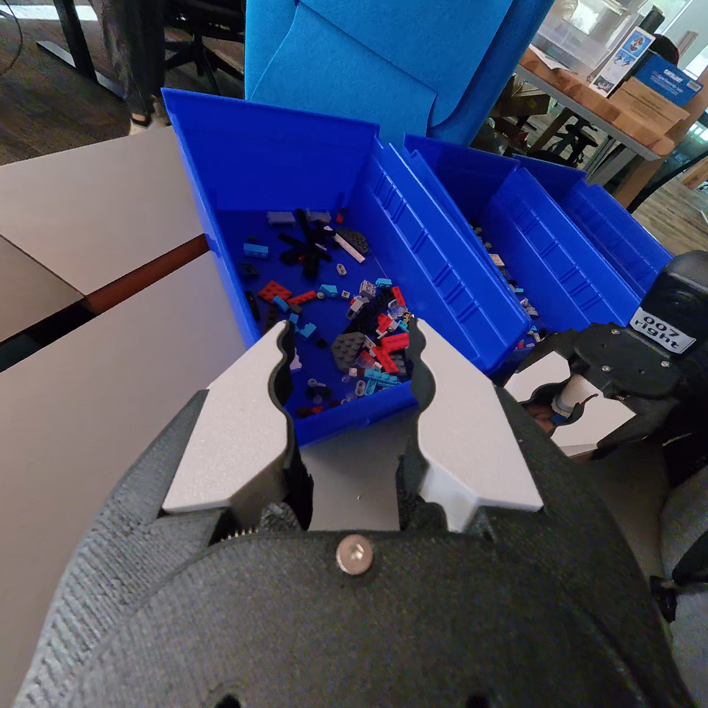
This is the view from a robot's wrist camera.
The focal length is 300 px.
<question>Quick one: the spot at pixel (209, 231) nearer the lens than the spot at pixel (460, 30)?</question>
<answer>Yes</answer>
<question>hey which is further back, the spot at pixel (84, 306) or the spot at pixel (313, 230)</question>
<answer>The spot at pixel (313, 230)</answer>
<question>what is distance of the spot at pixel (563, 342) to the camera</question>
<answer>Approx. 258 mm</answer>
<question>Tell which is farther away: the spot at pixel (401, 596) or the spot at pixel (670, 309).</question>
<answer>The spot at pixel (670, 309)</answer>
